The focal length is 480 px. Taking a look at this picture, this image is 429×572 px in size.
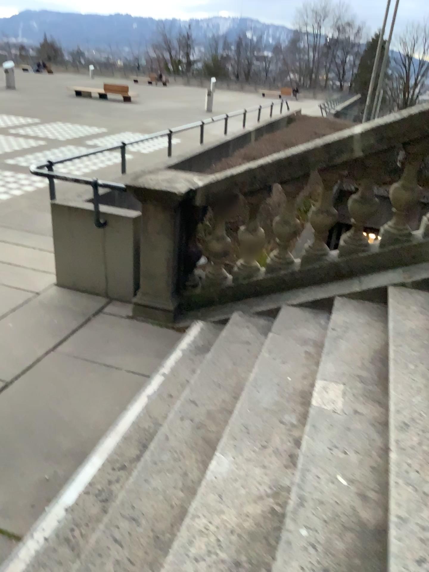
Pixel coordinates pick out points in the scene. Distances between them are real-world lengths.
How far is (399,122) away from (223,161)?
126 cm

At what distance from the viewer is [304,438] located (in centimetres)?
202

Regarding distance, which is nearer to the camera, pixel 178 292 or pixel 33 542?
pixel 33 542

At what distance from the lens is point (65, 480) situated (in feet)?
7.80

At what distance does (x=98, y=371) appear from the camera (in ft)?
10.7

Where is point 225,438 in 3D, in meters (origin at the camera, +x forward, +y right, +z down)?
(2.18, 0.05, 0.72)

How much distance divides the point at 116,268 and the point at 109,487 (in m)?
2.21

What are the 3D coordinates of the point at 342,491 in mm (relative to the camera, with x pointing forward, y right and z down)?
(1755, 472, 779)

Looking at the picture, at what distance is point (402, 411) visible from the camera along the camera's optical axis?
198cm

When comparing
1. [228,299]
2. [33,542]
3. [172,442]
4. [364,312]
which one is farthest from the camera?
[228,299]

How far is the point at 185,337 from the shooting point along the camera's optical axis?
11.7ft

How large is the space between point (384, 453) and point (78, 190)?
10.1ft

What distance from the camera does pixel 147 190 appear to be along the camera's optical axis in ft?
11.7

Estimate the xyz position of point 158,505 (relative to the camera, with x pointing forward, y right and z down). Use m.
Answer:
(1.97, -0.23, 0.93)

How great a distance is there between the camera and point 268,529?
1.73 metres

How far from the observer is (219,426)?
95.3 inches

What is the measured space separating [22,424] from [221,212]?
2.02 m

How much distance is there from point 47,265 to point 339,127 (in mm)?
3046

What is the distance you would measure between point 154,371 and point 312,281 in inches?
52.6

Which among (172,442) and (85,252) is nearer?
(172,442)

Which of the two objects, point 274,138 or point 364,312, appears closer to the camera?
point 364,312

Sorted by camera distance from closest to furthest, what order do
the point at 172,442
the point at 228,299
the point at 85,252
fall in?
1. the point at 172,442
2. the point at 228,299
3. the point at 85,252

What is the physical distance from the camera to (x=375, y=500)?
1.72m
